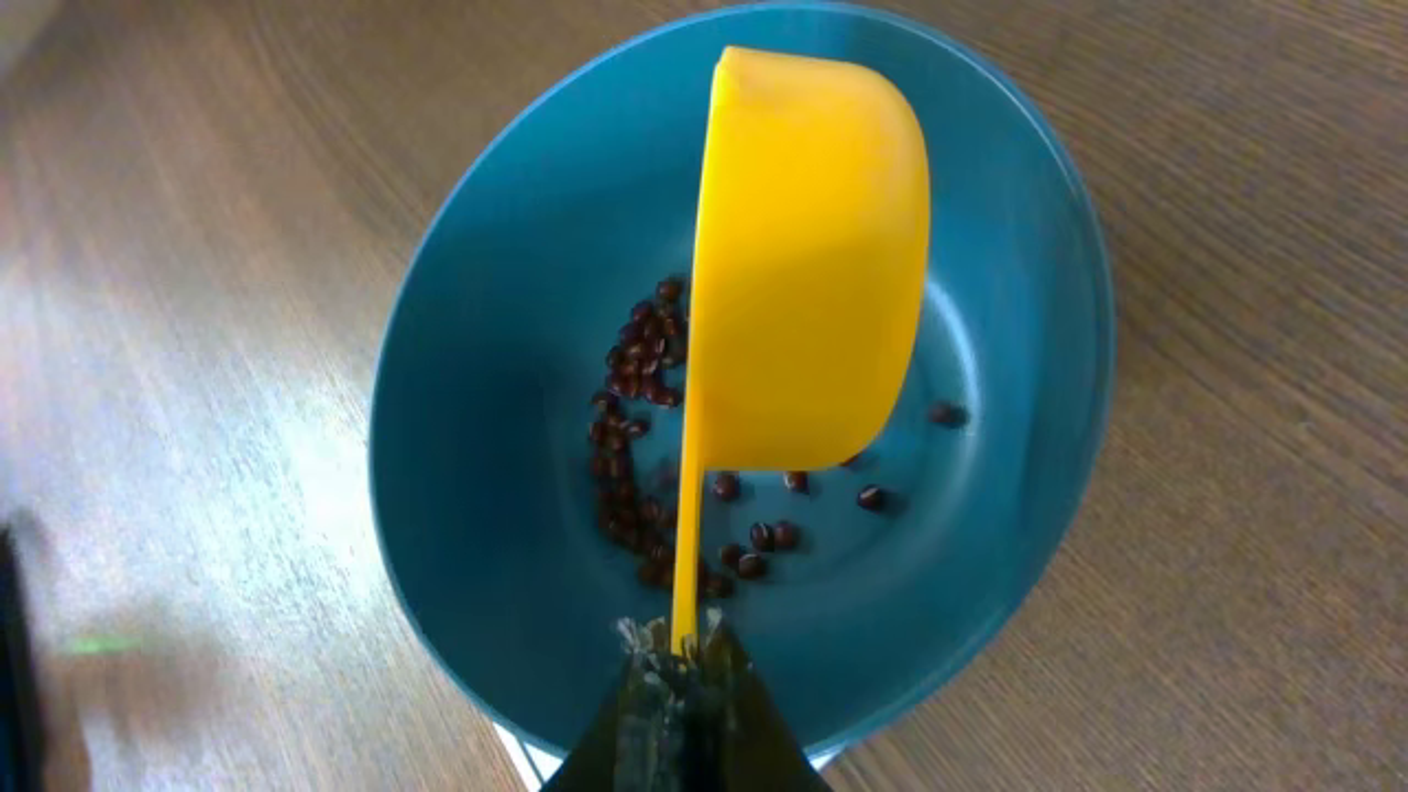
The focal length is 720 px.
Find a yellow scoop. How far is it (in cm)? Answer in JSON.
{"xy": [815, 188], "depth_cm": 9.8}
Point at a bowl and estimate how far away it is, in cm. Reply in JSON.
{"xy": [559, 234], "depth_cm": 21.4}
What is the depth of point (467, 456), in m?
0.20
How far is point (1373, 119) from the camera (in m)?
0.20
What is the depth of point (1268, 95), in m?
0.21
